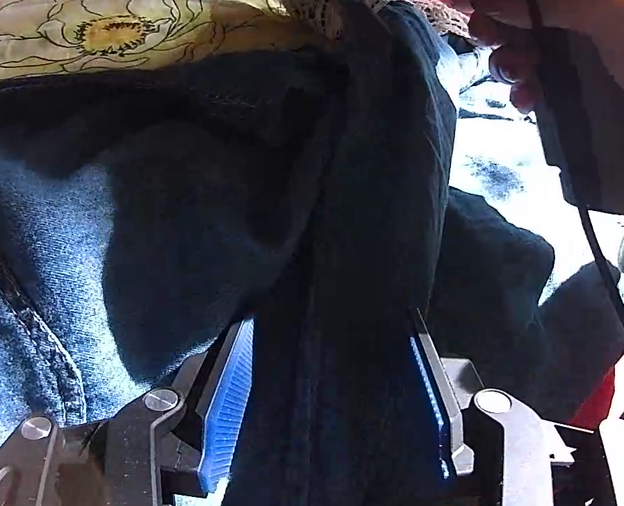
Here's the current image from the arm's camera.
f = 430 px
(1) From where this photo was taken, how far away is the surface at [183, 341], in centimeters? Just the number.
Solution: 10.7
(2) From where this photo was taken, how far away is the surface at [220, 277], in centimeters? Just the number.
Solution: 11.3
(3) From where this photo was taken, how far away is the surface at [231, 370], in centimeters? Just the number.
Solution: 9.8
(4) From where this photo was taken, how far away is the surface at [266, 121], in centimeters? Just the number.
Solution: 13.1
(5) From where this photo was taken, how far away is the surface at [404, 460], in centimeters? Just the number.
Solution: 11.9
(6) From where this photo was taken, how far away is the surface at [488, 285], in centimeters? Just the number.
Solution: 15.7
